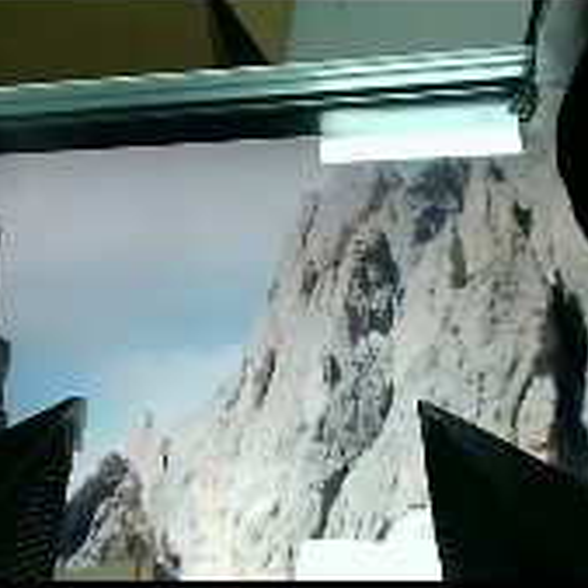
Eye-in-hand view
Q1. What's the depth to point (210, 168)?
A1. About 955 mm

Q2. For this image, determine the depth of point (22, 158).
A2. About 1001 mm

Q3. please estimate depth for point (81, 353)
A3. About 779 mm

